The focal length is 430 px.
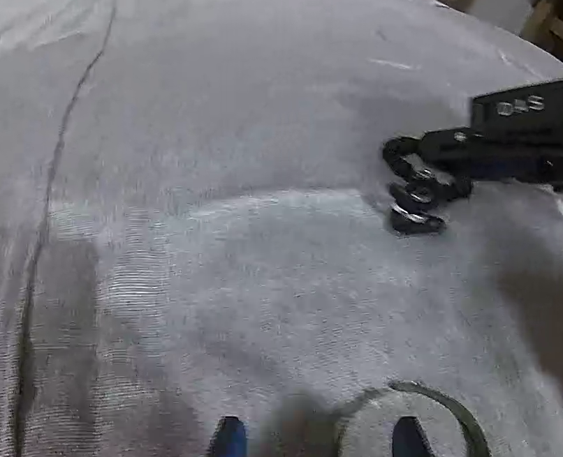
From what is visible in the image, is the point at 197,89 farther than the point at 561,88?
Yes

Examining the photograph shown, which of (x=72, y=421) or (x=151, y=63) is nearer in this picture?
(x=72, y=421)

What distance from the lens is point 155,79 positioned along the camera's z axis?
0.292 meters

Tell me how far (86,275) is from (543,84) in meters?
0.206

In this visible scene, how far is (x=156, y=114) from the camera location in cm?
25.9

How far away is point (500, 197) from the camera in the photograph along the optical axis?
245 mm

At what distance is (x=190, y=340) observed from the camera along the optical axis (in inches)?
6.35

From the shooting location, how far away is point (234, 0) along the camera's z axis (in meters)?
0.432

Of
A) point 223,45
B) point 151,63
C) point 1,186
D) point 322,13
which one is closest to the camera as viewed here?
point 1,186

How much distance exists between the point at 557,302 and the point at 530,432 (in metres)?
0.083

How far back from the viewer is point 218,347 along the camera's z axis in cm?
16.0

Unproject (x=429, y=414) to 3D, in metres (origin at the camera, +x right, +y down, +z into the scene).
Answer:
(0.057, 0.071, 0.148)

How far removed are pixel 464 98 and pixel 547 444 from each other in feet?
0.959

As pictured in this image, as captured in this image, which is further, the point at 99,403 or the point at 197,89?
the point at 197,89

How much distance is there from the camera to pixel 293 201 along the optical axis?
216 millimetres

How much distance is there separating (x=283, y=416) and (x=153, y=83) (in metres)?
0.244

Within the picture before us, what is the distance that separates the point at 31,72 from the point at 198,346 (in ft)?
0.936

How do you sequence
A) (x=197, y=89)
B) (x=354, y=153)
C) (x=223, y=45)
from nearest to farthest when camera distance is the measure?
(x=354, y=153) < (x=197, y=89) < (x=223, y=45)

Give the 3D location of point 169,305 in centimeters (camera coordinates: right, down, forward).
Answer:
(-4.6, 3.1, 17.1)

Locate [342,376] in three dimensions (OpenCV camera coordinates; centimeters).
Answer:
(2.3, 5.6, 15.6)

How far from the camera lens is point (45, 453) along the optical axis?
118 millimetres

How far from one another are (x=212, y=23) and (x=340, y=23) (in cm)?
13.2

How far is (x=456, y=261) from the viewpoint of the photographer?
20.4 cm
